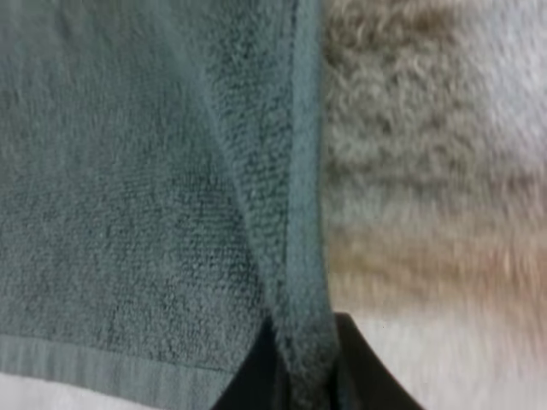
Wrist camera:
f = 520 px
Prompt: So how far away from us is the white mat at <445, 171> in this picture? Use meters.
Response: 0.151 m

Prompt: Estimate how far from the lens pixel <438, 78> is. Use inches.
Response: 5.7 in

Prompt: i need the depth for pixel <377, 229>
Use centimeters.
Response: 16.8 cm

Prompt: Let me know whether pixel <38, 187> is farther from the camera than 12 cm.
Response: yes

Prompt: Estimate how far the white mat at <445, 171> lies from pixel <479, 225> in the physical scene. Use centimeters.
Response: 1.8 cm

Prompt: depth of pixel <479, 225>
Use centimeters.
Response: 15.0 cm

